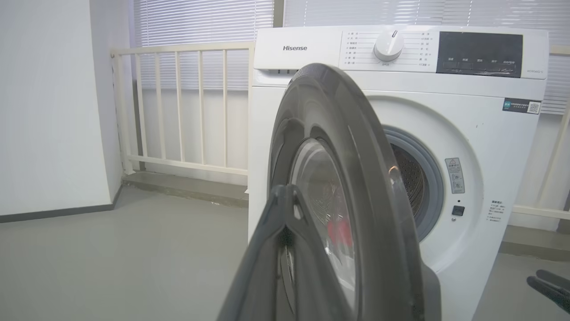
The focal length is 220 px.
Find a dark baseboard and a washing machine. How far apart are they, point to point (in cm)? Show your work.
Dark baseboard: at (46, 213), depth ~ 122.0 cm
Washing machine: at (450, 79), depth ~ 40.8 cm
Difference in the image plane ~ 182.9 cm
Depth difference = 122.0 - 40.8 = 81.2 cm
Straight-line distance = sqrt(difference in the image plane**2 + depth difference**2) = sqrt(182.9**2 + 81.2**2) = 200.1 cm
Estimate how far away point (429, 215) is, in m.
0.48
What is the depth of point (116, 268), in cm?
86.3
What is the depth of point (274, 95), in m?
0.50
